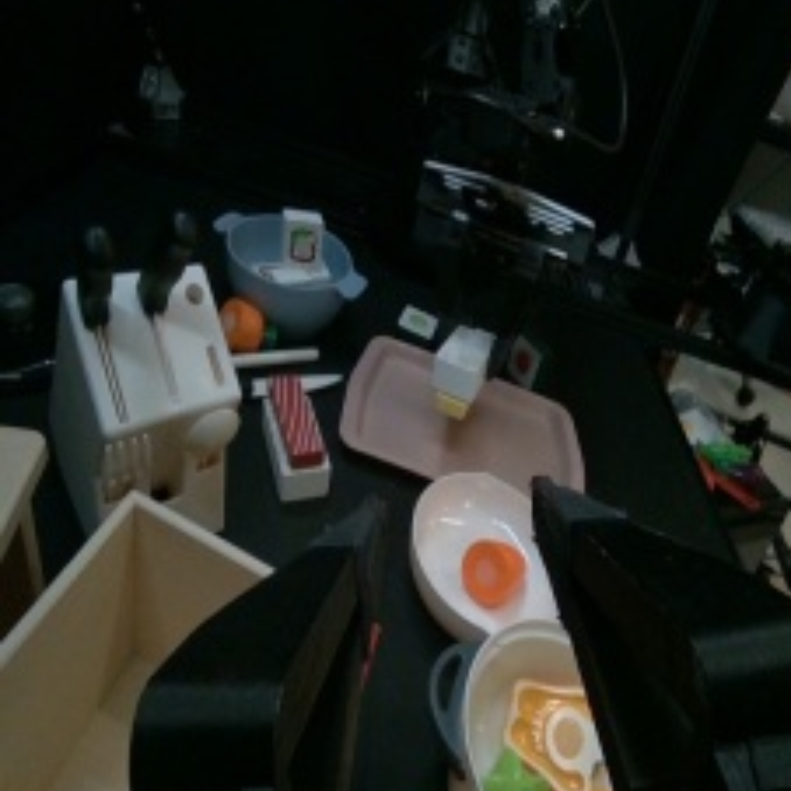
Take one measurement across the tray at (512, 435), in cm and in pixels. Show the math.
Actual size ≈ 22.7 cm
Edges: (347, 384), (582, 475)
Size in the image = √((582 − 347)² + (475 − 384)²) = 252 px
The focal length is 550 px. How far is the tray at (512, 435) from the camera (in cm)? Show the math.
Distance = focal length × actual size ÷ size in the image = 550 × 22.7 ÷ 252 = 49.5 cm
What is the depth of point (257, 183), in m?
0.74
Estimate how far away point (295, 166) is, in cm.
82.4
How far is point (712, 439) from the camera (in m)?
1.02
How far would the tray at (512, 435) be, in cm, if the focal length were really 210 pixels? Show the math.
Distance = focal length × actual size ÷ size in the image = 210 × 22.7 ÷ 252 = 18.9 cm
